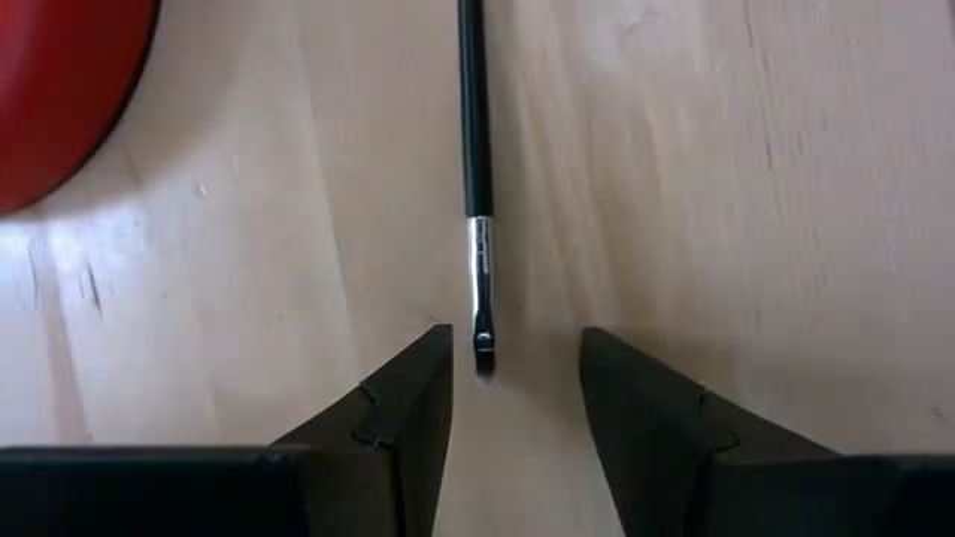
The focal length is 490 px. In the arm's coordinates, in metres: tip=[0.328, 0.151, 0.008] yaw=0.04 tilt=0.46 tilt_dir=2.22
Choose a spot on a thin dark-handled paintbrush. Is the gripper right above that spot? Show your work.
Thin dark-handled paintbrush: pixel (476, 149)
Spot straight below the gripper: (525, 357)
Gap right in the image ≈ -0.008 m
Gap up in the image ≈ 0.045 m
Image right, in the arm's axes = (cos(yaw), sin(yaw)) = (cos(0.04), sin(0.04)) = (0.999, 0.040)
Image up, in the arm's axes = (-sin(yaw), cos(yaw)) = (-0.040, 0.999)
Move = gap right · image right + gap up · image up = -0.008 · (0.999, 0.040) + 0.045 · (-0.040, 0.999) = (-0.010, 0.045) m
New position = tip + move = (0.328, 0.151) + (-0.010, 0.045) = (0.318, 0.196) m
Length of the move = √((-0.010)² + 0.045²) = 0.046 m
Lined up (within 0.02 m)? 0.046 ≥ 0.02, so no
